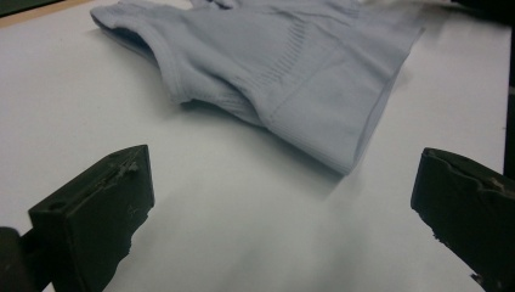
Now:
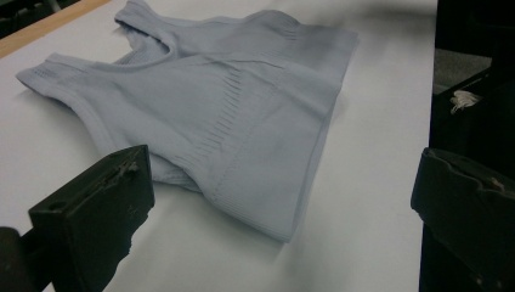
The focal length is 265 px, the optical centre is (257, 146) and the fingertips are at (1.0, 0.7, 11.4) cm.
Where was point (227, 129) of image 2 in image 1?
[288, 68]
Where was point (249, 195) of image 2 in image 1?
[308, 124]
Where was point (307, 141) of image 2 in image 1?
[369, 97]
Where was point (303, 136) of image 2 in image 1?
[364, 91]
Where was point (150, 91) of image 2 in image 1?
[215, 26]
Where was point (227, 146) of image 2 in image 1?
[288, 81]
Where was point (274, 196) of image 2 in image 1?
[333, 132]
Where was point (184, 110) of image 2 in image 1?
[246, 45]
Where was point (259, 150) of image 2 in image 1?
[319, 92]
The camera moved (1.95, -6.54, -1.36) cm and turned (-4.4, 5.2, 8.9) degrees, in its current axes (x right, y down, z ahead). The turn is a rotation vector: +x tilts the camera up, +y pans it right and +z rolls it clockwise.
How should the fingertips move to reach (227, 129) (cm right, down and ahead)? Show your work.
Same point in image 1: (288, 68)
Lens distortion: small
Corrected for the turn = (288, 68) rotated by (4.4, -5.2, -8.9) degrees = (250, 44)
Disparity in y = 44 − 129 = -85 px
Pixels from centre = 44 − 146 = -102 px
Depth = (focal length × move down − pixels from centre × move ahead) / disparity = (265 × (-6.54) − (-102) × (-1.36)) / (-85) = (-1733.1 − 138.72) / (-85) = -1871.82 / (-85) = 22.0 cm
Right of the camera = (x − centre x) × depth / focal length = (227 − 257) × 22.0 / 265 = -2.5 cm
Down from the camera = (y − centre y) × depth / focal length = (129 − 146) × 22.0 / 265 = -1.4 cm
From the fingertips = (right, down, depth) − fingertips = (-2.5, -1.4, 22.0) − (1.0, 0.7, 11.4) = (-3.5, -2.1, 10.6) cm
Is that point where the fingertips would close? no
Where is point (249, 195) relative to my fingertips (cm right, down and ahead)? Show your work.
Same point in image 1: (308, 124)
Lens distortion: small
Corrected for the turn = (308, 124) rotated by (4.4, -5.2, -8.9) degrees = (278, 98)
Disparity in y = 98 − 195 = -97 px
Pixels from centre = 98 − 146 = -48 px
Depth = (focal length × move down − pixels from centre × move ahead) / disparity = (265 × (-6.54) − (-48) × (-1.36)) / (-97) = (-1733.1 − 65.28) / (-97) = -1798.38 / (-97) = 18.5 cm
Right of the camera = (x − centre x) × depth / focal length = (249 − 257) × 18.5 / 265 = -0.6 cm
Down from the camera = (y − centre y) × depth / focal length = (195 − 146) × 18.5 / 265 = 3.4 cm
From the fingertips = (right, down, depth) − fingertips = (-0.6, 3.4, 18.5) − (1.0, 0.7, 11.4) = (-1.6, 2.7, 7.1) cm
Is that point where the fingertips would close? no
